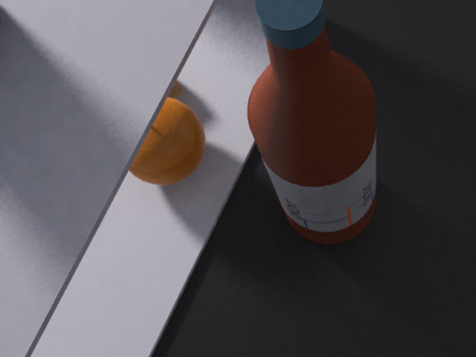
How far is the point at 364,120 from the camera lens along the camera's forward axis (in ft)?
1.34

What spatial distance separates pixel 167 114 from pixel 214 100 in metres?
0.08

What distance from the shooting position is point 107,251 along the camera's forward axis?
2.015 feet

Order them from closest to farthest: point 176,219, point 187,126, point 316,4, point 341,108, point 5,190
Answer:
point 316,4
point 341,108
point 5,190
point 187,126
point 176,219

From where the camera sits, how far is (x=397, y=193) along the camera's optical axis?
23.33 inches

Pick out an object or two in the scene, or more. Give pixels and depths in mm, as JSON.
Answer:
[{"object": "bottle", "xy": [314, 124], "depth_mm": 391}]

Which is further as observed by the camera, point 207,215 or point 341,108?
point 207,215

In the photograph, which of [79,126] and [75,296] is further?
[75,296]

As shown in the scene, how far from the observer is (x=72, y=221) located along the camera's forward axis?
1.348 ft

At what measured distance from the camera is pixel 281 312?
57.8 centimetres

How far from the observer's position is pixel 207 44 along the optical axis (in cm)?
66.2

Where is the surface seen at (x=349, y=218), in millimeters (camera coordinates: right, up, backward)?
(82, -29, -531)

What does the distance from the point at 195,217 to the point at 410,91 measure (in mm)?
212

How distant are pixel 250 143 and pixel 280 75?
26.0cm

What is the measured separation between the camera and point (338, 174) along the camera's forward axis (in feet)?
1.43

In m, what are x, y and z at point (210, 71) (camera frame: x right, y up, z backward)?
(-0.025, 0.097, -0.653)

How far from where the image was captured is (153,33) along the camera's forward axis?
0.44m

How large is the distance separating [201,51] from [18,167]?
274 millimetres
